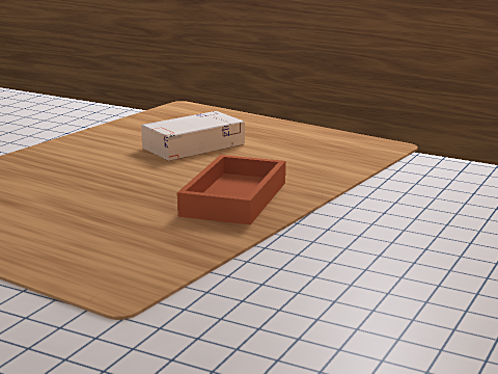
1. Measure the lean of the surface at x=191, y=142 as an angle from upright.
around 0 degrees
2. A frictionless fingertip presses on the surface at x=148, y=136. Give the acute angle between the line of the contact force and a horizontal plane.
around 0 degrees
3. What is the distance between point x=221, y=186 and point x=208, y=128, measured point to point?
around 10.5 centimeters
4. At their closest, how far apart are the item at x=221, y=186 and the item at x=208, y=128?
around 5.9 centimeters
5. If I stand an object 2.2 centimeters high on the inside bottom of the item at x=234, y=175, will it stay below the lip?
no
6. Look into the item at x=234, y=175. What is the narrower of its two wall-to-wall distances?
around 4.7 centimeters
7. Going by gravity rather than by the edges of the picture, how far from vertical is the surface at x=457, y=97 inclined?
around 0 degrees
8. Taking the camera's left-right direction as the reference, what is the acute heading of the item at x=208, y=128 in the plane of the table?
around 37 degrees
